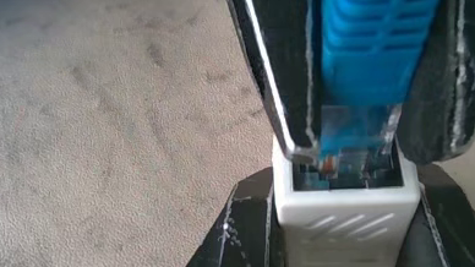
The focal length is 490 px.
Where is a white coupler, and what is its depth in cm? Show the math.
Position in the image: (340, 229)
Opposite edges: (277, 215), (411, 215)
Size in the image = 411 − 277 = 134 px
Actual size ≈ 2.3 cm
Distance from the camera = focal length × actual size / size in the image = 490 × 2.3 / 134 = 8.4 cm
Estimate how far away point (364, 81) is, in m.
0.063
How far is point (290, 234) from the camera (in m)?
0.087
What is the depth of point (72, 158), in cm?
10.9
